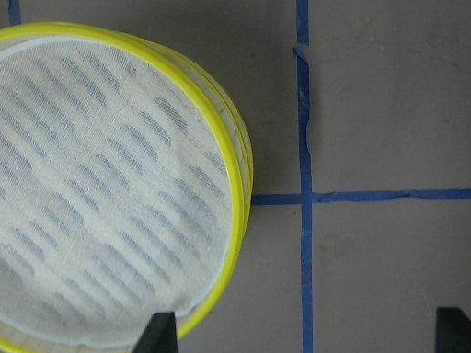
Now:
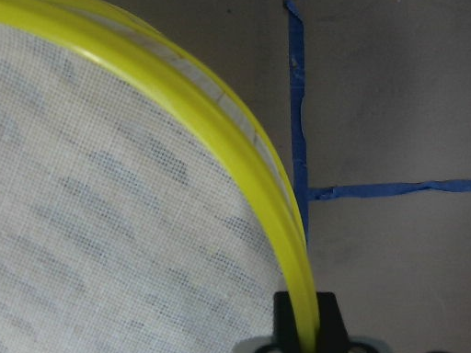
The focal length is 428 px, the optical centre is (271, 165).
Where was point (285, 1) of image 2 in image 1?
[295, 48]
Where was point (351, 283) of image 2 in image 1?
[347, 273]
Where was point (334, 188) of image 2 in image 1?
[333, 194]
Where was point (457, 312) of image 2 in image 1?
[436, 301]
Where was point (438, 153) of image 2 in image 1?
[416, 167]
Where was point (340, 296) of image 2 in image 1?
[339, 283]
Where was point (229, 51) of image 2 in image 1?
[252, 86]
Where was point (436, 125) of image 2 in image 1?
[414, 145]
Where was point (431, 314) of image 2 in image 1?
[414, 303]
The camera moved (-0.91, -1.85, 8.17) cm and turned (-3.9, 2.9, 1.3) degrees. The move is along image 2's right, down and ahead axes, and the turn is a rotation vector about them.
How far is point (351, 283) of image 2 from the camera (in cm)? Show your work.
Match in image 1: (347, 273)
Lens distortion: small
With the camera's turn undone = (347, 273) rotated by (3.9, -2.9, -1.3) degrees = (326, 240)
Shift in y = 240 − 283 = -43 px
Pixels from centre = 240 − 165 = 75 px
Depth = (focal length × move down − pixels from centre × move ahead) ÷ shift = (428 × (-1.85) − 75 × 8.17) ÷ (-43) = (-791.8 − 612.75) ÷ (-43) = -1404.55 ÷ (-43) = 32.7 cm
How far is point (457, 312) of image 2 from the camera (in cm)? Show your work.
Match in image 1: (436, 301)
Lens distortion: small
With the camera's turn undone = (436, 301) rotated by (3.9, -2.9, -1.3) degrees = (411, 264)
Shift in y = 264 − 312 = -48 px
Pixels from centre = 264 − 165 = 99 px
Depth = (focal length × move down − pixels from centre × move ahead) ÷ shift = (428 × (-1.85) − 99 × 8.17) ÷ (-48) = (-791.8 − 808.83) ÷ (-48) = -1600.63 ÷ (-48) = 33.3 cm
